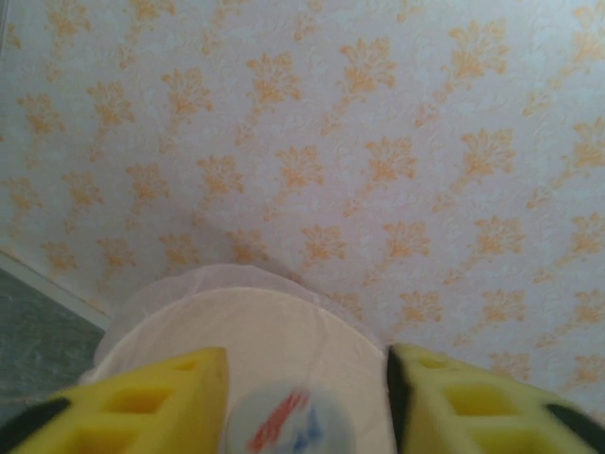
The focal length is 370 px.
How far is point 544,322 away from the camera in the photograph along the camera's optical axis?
428 mm

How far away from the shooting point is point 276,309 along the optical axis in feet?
1.021

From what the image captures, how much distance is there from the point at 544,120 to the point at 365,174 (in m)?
0.170

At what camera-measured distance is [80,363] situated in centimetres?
46.9

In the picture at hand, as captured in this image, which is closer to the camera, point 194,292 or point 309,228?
point 194,292

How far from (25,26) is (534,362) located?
696 millimetres

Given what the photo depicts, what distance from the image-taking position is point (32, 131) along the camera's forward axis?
44.4 cm

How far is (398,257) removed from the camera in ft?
1.403

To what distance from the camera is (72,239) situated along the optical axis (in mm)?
507

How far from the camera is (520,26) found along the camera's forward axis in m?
0.311

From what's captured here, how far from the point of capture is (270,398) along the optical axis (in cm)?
36.1

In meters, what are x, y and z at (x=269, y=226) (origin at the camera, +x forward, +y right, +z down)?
(0.441, -0.033, -0.002)

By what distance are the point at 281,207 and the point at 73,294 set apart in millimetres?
350

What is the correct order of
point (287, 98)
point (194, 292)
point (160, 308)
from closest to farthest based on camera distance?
point (160, 308) < point (194, 292) < point (287, 98)

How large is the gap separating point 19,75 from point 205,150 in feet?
0.746

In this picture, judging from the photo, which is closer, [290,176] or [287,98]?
[287,98]

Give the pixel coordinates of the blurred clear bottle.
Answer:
(288,425)

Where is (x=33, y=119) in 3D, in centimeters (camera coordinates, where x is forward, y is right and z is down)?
(43.7, -31.4, -12.8)
